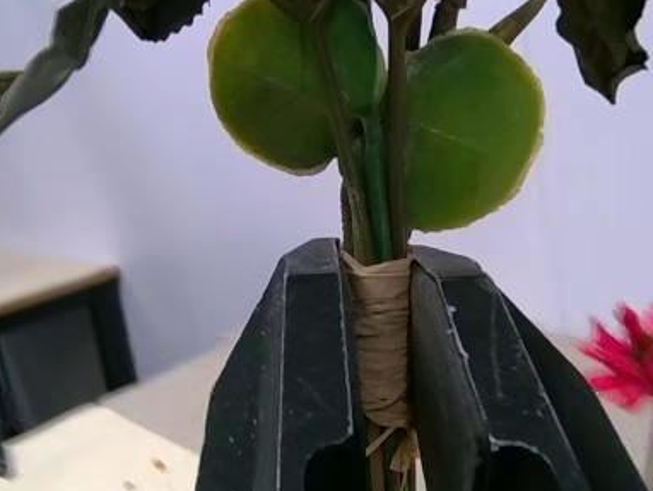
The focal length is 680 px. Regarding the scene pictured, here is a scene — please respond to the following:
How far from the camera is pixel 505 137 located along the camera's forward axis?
95 mm

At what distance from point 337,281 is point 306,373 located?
0.021 metres

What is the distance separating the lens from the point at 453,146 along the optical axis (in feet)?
0.311

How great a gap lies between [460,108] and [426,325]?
0.031 m

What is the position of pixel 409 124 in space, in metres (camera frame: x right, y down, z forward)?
(0.012, -0.017, 0.094)

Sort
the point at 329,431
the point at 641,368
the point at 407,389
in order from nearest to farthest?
the point at 329,431, the point at 407,389, the point at 641,368

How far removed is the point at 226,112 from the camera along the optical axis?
95 millimetres

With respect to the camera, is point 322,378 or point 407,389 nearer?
point 322,378

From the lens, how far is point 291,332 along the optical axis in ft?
0.240

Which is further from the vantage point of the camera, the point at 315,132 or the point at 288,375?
the point at 315,132

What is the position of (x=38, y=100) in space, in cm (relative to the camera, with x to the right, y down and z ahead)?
(-5.3, -2.7, 12.2)

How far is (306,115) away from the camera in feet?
0.304

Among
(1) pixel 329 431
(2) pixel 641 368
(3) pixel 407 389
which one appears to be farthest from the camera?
(2) pixel 641 368

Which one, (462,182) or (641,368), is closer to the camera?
(462,182)

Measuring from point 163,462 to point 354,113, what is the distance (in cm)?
62.7

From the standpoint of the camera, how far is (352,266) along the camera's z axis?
0.312 ft

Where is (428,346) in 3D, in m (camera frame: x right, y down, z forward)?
(0.012, 0.012, 0.082)

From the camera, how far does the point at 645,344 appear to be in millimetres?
241

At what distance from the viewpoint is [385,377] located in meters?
0.092

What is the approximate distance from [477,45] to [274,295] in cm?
4.4

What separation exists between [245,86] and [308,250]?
0.025 metres

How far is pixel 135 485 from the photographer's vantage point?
621 millimetres

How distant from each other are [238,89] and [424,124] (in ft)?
0.086
